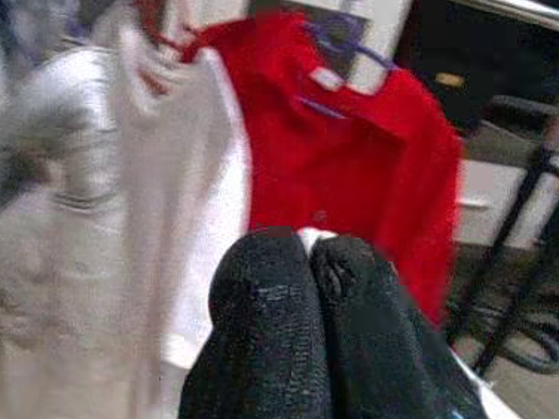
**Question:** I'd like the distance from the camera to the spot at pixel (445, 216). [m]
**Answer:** 0.593

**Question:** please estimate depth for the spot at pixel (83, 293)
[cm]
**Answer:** 52.6

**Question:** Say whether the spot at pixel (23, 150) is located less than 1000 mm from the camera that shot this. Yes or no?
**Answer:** yes

